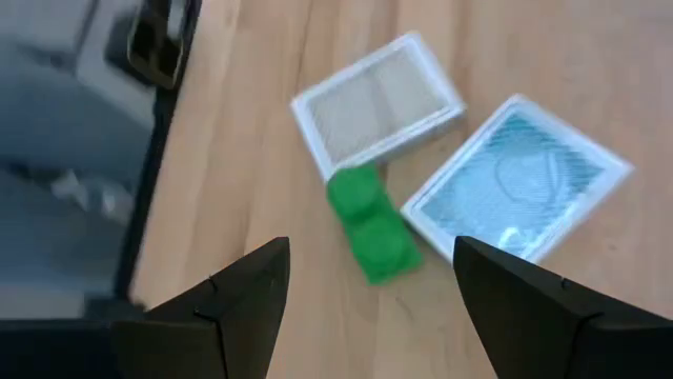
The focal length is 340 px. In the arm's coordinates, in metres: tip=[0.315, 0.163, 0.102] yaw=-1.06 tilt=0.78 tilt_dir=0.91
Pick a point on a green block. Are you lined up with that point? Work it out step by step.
Green block: pixel (386, 254)
Spot straight below the gripper: (415, 278)
Gap right in the picture ≈ -0.009 m
Gap up in the picture ≈ 0.008 m
Picture right, in the arm's axes = (cos(yaw), sin(yaw)) = (cos(-1.06), sin(-1.06)) = (0.489, -0.872)
Picture up, in the arm's axes = (-sin(yaw), cos(yaw)) = (0.872, 0.489)
Move = gap right × picture right + gap up × picture up = -0.009 × (0.489, -0.872) + 0.008 × (0.872, 0.489) = (0.003, 0.012) m
New position = tip + move = (0.315, 0.163) + (0.003, 0.012) = (0.318, 0.175) m
Length of the move = √(0.003² + 0.012²) = 0.012 m
Lined up (within 0.02 m)? 0.012 < 0.02, so yes
